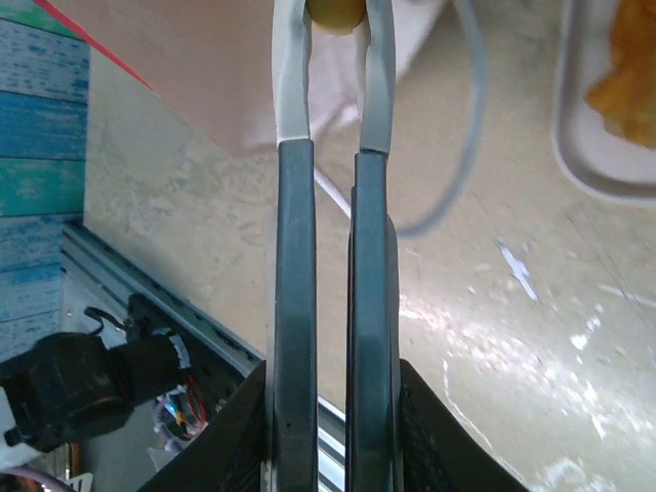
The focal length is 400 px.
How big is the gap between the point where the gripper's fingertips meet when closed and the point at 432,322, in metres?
0.171

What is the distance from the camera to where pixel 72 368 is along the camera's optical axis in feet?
1.068

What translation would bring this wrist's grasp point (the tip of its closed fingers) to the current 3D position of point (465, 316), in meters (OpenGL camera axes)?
(0.081, -0.011, -0.144)

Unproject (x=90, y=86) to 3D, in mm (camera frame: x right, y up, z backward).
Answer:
(-296, 196, -495)

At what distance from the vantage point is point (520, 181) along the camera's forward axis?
0.699ft

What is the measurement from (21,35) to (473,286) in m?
0.586

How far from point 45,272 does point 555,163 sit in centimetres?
67.9

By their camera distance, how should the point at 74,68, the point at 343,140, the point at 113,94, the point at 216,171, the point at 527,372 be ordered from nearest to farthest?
the point at 527,372, the point at 343,140, the point at 216,171, the point at 113,94, the point at 74,68

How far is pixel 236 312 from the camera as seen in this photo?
370 millimetres

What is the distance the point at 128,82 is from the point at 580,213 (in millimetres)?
454

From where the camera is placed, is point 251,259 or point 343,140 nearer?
point 343,140

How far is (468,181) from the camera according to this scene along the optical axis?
229 mm

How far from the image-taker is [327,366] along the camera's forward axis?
310 mm

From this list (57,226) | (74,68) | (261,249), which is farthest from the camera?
(57,226)

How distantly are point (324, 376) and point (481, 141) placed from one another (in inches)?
8.03

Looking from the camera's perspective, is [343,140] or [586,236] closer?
[586,236]

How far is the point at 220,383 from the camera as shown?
383 millimetres

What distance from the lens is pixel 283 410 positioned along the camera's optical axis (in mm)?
68

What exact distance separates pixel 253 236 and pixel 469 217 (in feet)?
0.604

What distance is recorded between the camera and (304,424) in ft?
0.214

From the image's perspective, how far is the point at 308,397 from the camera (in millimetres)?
69

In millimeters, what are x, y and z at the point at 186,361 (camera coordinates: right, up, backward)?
(-145, -120, -408)

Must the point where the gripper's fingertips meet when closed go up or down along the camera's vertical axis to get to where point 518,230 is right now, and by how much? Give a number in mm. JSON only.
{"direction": "up", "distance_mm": 40}

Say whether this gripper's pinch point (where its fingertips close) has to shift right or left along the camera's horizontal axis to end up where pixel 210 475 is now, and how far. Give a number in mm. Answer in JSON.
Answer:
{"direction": "left", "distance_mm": 17}

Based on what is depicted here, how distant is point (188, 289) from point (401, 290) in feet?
0.804

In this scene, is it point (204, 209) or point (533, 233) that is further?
point (204, 209)

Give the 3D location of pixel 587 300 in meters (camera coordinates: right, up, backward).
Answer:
(0.131, -0.029, -0.200)
